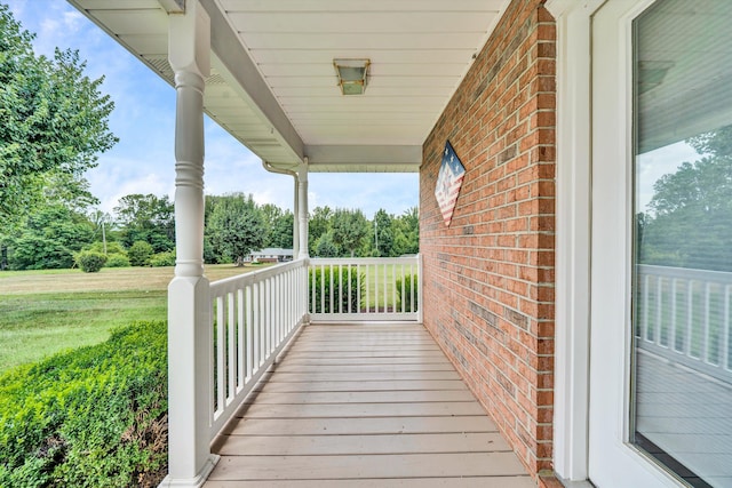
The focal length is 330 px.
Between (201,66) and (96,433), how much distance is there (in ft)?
7.06

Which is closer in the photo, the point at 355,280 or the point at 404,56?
the point at 404,56

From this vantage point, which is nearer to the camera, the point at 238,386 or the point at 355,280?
the point at 238,386

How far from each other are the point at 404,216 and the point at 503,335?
22.4ft

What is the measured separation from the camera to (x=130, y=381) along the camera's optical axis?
2465mm

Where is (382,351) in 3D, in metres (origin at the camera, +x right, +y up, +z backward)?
(0.17, -1.10, -3.35)

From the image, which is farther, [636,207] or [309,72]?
[309,72]

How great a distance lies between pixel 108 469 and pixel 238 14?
275 cm

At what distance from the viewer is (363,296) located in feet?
18.5

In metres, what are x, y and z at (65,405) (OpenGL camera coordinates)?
(-1.76, -0.94, -1.92)

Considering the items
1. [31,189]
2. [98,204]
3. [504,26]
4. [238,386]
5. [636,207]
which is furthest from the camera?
[98,204]

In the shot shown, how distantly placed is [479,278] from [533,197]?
2.83 ft

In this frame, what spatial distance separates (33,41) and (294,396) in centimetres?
462

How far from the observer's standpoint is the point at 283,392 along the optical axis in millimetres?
2439

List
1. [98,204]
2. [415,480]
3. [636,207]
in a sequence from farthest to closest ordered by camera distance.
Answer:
[98,204], [415,480], [636,207]

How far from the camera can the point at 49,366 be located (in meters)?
2.64

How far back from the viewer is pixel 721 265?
93 centimetres

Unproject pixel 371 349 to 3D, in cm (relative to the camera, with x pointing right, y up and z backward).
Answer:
(5, -110, -342)

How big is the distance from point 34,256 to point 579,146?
5.00 metres

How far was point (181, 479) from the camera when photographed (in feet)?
4.96

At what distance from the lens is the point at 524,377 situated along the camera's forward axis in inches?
63.3

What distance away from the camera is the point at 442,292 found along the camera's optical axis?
3.43 m

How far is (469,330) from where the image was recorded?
2484 mm
